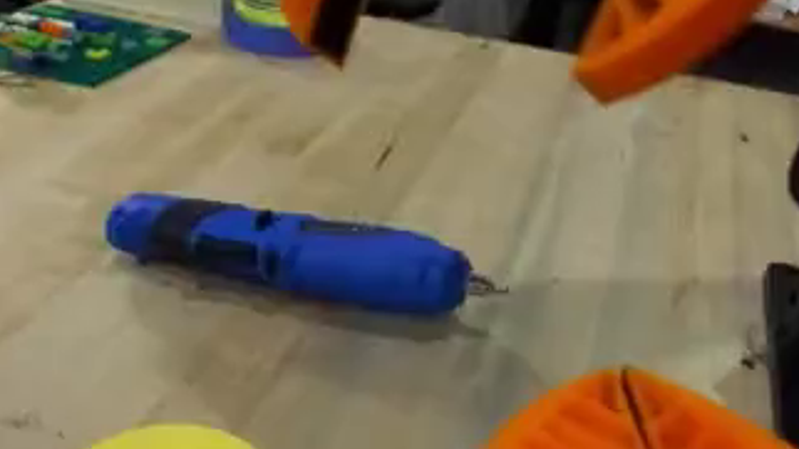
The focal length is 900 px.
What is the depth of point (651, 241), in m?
0.603
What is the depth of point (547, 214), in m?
0.623
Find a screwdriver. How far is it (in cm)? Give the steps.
Location: (286, 256)
Opposite edges: (104, 223), (476, 285)
Size in pixels = sqrt((476 - 104)^2 + (285 - 223)^2) = 377 px
True size: about 21.2 cm
Depth = focal length * true size / size in pixels = 900 * 21.2 / 377 = 50.6 cm
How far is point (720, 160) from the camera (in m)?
0.731
